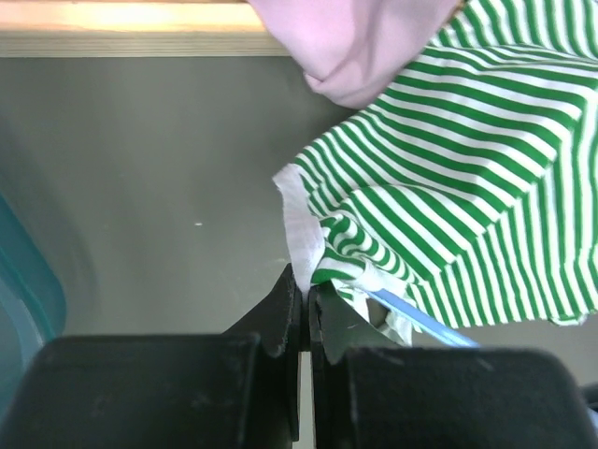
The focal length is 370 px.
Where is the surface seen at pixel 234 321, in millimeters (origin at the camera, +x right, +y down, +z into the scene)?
(-57, 78, 297)

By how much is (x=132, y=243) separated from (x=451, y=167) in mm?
230

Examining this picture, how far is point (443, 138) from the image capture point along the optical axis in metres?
0.198

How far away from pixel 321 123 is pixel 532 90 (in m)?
0.142

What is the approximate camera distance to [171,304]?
0.944ft

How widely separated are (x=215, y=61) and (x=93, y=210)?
0.142m

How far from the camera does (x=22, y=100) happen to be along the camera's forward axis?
0.827 feet

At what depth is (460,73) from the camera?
20.4 cm

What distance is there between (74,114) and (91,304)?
5.58 inches

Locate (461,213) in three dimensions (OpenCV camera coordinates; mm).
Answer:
(79, -6, 182)

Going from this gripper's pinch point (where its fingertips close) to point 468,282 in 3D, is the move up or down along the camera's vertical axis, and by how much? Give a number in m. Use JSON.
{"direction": "down", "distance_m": 0.022}

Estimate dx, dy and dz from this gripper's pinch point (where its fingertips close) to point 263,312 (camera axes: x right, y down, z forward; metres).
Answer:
(-0.011, 0.003, -0.056)

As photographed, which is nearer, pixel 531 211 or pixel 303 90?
pixel 531 211

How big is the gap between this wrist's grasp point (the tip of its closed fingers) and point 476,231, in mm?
94

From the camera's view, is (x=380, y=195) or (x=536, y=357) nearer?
(x=536, y=357)

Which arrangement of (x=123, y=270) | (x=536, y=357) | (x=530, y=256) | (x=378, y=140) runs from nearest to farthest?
1. (x=536, y=357)
2. (x=378, y=140)
3. (x=530, y=256)
4. (x=123, y=270)

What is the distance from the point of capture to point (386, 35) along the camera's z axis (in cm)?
20.3

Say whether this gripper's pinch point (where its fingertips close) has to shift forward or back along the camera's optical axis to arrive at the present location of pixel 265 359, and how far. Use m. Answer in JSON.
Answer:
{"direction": "back", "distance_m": 0.107}

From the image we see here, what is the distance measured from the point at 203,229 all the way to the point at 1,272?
0.408 feet

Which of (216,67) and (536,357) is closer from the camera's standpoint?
(536,357)

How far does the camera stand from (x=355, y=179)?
0.705 feet

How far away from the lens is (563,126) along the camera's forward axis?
17.7 centimetres

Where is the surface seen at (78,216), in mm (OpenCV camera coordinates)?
(-168, -6, 269)

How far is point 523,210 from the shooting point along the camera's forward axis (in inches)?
9.20

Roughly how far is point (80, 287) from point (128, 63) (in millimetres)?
170

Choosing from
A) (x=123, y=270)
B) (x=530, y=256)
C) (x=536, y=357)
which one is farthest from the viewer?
(x=123, y=270)

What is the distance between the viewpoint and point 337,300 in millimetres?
103
